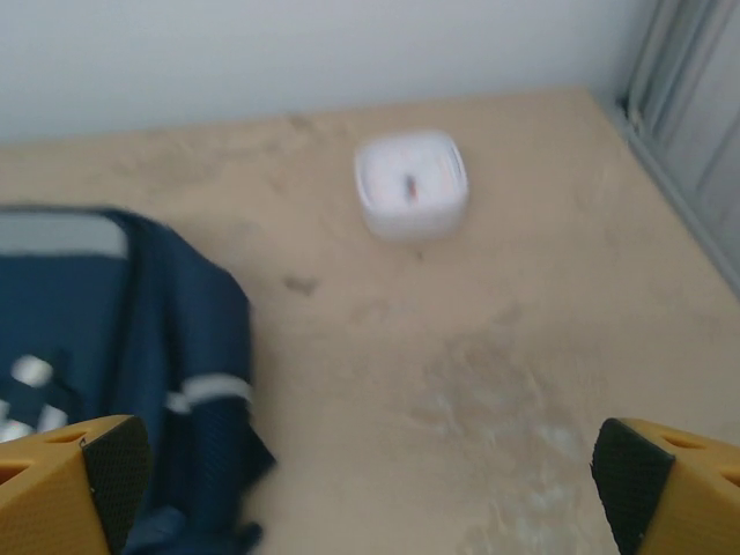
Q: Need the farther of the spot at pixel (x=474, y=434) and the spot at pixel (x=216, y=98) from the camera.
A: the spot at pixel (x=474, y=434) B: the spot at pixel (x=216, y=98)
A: B: the spot at pixel (x=216, y=98)
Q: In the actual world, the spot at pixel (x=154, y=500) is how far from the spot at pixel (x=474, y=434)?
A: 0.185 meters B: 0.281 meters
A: A: 0.185 meters
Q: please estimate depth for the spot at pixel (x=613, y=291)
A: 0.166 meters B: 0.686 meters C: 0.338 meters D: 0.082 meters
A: C: 0.338 meters
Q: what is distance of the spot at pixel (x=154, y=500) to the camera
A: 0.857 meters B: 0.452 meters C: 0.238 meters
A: C: 0.238 meters
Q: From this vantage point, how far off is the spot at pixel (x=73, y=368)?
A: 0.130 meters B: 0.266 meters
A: B: 0.266 meters
